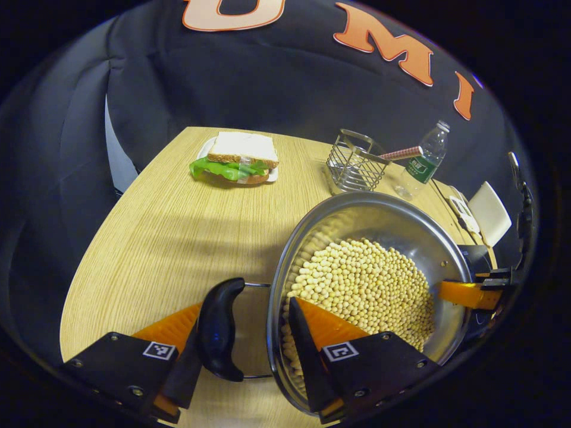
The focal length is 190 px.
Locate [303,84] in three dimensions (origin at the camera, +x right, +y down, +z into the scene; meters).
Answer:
(0.067, -0.374, 0.383)

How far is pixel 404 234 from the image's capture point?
224 mm

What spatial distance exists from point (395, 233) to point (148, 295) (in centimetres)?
30.3

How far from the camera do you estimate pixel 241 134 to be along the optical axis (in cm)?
31.1

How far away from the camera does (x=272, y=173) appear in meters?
0.298

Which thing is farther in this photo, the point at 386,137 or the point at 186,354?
the point at 386,137

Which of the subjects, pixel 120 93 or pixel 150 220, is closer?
pixel 150 220

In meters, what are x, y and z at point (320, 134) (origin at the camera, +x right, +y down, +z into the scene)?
(0.111, -0.256, 0.496)

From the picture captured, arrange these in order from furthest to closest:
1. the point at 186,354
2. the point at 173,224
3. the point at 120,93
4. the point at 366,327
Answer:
1. the point at 120,93
2. the point at 173,224
3. the point at 366,327
4. the point at 186,354

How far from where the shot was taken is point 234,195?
262 mm

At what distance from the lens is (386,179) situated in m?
0.409

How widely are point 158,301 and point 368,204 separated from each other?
0.797 feet

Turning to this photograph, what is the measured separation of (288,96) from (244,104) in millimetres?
121

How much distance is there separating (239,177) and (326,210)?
0.467 ft

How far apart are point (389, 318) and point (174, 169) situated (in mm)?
398

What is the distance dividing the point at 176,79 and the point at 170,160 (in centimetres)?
30.5

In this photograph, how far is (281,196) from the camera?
282mm

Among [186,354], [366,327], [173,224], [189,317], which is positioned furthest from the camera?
[173,224]

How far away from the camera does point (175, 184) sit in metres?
0.252

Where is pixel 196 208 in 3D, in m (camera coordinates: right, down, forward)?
(-0.116, -0.008, 0.230)

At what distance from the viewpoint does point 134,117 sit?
1.172 ft

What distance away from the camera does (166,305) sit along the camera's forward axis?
0.442 ft
